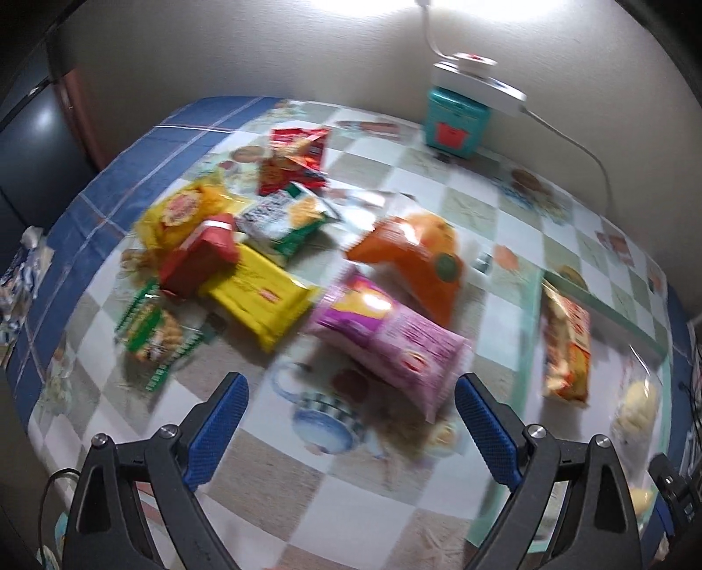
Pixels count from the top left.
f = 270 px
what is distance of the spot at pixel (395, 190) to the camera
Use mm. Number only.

272

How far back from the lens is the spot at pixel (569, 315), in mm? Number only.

163

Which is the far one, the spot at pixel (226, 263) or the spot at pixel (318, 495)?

spot at pixel (226, 263)

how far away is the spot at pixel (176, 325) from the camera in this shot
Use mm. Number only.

181

